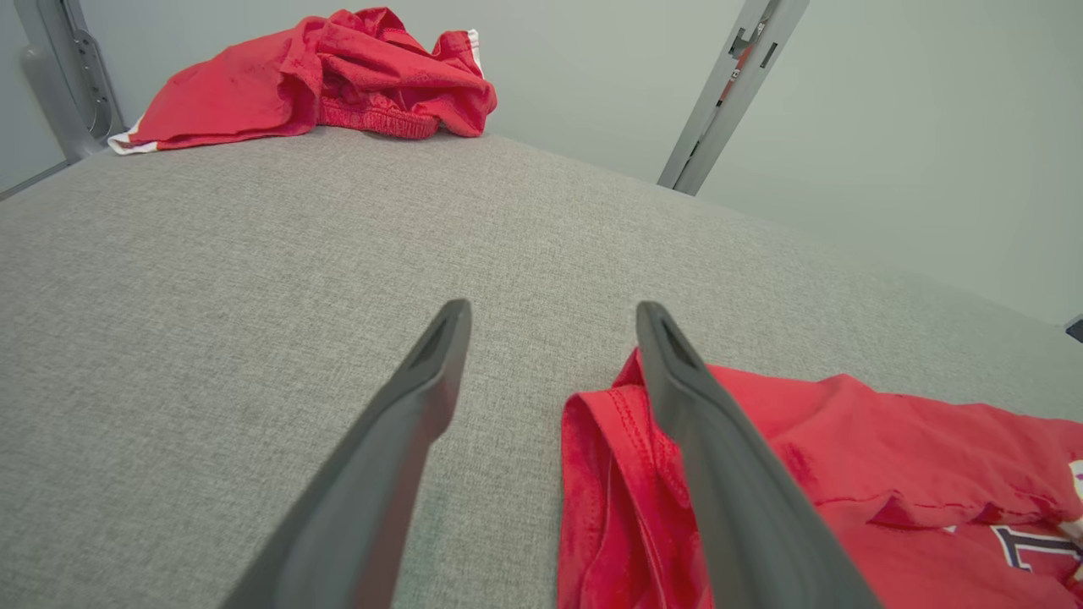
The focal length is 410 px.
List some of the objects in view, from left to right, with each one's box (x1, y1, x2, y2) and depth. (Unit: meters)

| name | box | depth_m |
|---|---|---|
| red garment | [110, 8, 497, 154] | 0.307 |
| red garment | [558, 353, 1083, 609] | 0.183 |

